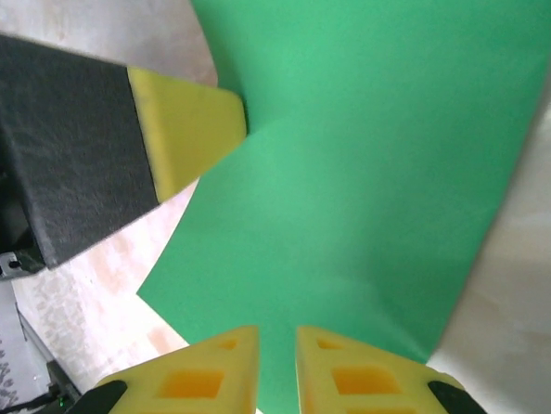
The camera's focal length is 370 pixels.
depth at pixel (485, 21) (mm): 68
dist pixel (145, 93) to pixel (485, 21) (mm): 70
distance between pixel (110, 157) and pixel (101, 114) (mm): 9
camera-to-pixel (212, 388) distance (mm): 72
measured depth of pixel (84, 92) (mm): 73
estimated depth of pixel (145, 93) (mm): 79
